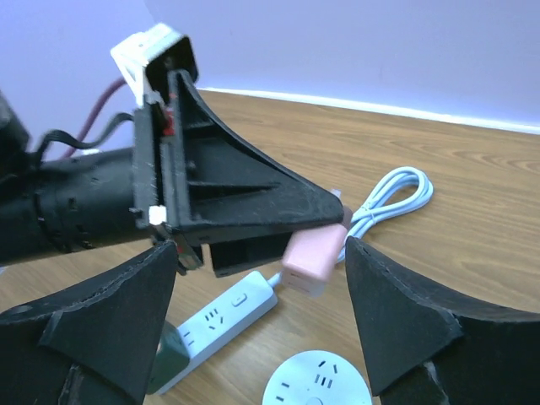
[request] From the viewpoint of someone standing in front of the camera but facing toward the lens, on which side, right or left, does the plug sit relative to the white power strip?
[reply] Left.
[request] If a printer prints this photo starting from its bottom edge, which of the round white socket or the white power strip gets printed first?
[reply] The round white socket.
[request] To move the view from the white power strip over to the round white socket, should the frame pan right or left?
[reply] Right.
